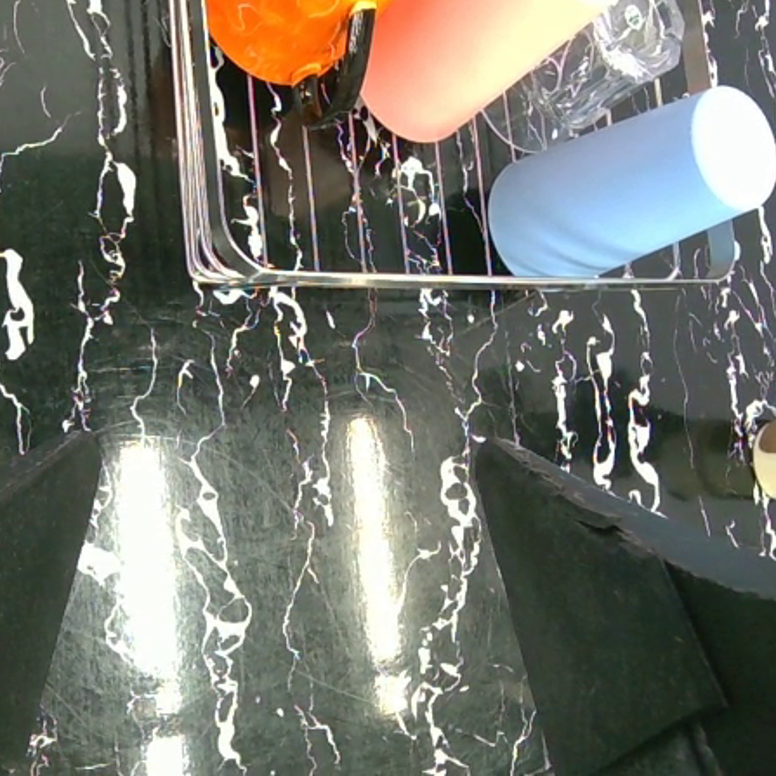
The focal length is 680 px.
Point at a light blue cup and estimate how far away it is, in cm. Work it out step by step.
Pixel: (627, 190)
Endpoints: (611, 127), (656, 249)
Apparent span = √((656 - 611)² + (249 - 127)²) = 130 px
Physical span ≈ 6.8 cm
Depth = focal length × physical span / apparent span = 680 × 6.8 / 130 = 35.6 cm
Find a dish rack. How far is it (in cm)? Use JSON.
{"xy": [349, 203], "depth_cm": 40.7}
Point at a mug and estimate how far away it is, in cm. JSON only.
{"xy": [290, 7], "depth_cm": 30.2}
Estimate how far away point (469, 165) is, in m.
0.449
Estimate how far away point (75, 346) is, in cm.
33.2
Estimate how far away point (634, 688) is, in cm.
8.3
